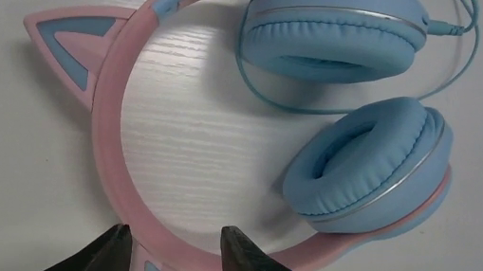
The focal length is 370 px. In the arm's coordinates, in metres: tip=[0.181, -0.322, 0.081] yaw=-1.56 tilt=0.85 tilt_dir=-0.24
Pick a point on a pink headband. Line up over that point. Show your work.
Pink headband: at (108, 152)
Where the gripper would land: (151, 209)
Offset right in the image ≈ -0.022 m
Offset up in the image ≈ 0.030 m
Image right, in the arm's axes = (cos(yaw), sin(yaw)) = (cos(-1.56), sin(-1.56)) = (0.011, -1.000)
Image up, in the arm's axes = (-sin(yaw), cos(yaw)) = (1.000, 0.011)
Move = offset right · image right + offset up · image up = -0.022 · (0.011, -1.000) + 0.030 · (1.000, 0.011) = (0.030, 0.022) m
New position = tip + move = (0.181, -0.322) + (0.030, 0.022) = (0.211, -0.300) m
Distance to move = √(0.030² + 0.022²) = 0.037 m
Lined up already (within 0.02 m)? 0.037 ≥ 0.02, so no
